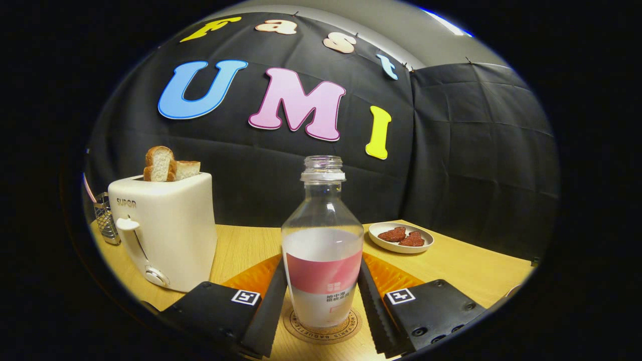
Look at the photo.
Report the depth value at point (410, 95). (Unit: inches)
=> 35.6 inches
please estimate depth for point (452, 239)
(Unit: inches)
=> 16.8 inches
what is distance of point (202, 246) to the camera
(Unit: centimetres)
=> 16.4 centimetres
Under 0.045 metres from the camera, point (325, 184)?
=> no
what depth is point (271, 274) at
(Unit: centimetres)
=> 10.2 centimetres
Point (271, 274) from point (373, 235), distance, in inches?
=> 13.1 inches
